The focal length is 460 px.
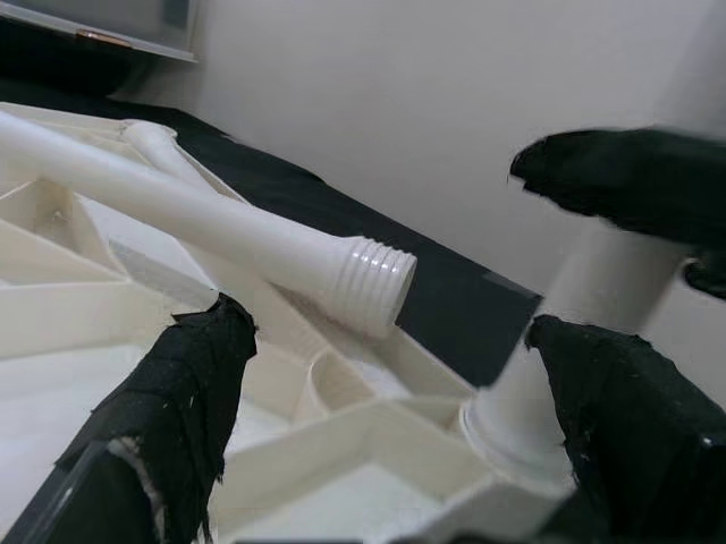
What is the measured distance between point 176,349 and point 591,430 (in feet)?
0.235

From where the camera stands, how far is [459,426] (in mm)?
201

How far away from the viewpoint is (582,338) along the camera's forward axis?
88 millimetres

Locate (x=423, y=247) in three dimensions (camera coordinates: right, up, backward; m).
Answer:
(0.067, 0.026, -0.545)

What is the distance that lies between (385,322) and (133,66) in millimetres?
746

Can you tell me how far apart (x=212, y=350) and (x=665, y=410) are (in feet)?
0.234

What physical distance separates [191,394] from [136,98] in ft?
2.834

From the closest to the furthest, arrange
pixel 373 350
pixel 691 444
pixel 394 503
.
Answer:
pixel 691 444 < pixel 394 503 < pixel 373 350

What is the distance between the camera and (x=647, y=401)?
69mm

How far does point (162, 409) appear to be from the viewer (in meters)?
0.062

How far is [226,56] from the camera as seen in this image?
751 mm

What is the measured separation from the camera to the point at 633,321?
16.8 centimetres

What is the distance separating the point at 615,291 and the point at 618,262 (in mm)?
11

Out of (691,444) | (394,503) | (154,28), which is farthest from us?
(154,28)

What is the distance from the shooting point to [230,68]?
0.751 m

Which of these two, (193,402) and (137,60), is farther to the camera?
(137,60)

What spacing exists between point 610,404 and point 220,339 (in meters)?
0.068

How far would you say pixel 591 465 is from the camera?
78 mm

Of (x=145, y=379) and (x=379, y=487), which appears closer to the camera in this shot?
(x=145, y=379)

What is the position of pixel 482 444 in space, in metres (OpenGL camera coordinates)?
(0.050, -0.075, -0.197)

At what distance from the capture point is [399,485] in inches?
7.01

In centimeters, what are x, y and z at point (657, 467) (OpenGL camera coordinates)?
(4.1, -2.8, -6.5)

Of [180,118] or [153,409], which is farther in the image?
[180,118]
